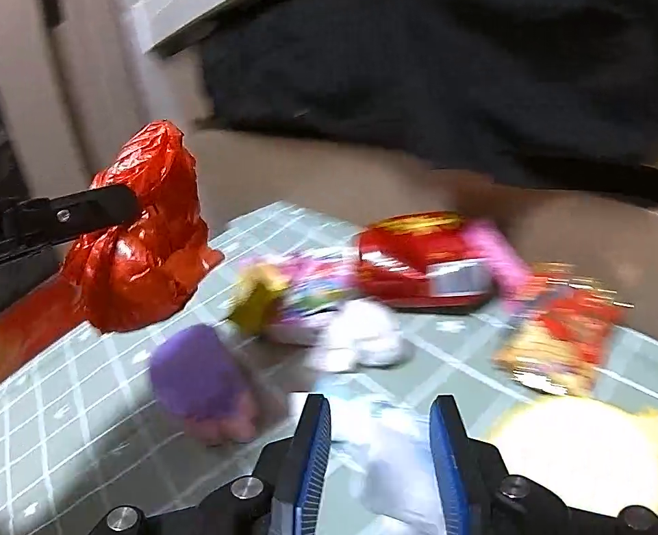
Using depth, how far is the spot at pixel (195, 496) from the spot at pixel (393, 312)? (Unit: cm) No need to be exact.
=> About 20 cm, straight-line.
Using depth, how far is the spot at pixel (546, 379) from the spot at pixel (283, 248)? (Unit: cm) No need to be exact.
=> About 31 cm, straight-line.
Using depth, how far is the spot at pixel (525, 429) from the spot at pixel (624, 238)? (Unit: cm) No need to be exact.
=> About 14 cm, straight-line.
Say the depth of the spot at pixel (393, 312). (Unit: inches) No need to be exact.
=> Approximately 13 in.
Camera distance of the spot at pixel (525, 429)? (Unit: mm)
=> Depth: 190 mm.
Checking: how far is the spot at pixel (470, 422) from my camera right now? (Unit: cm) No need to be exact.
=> Close to 22 cm.
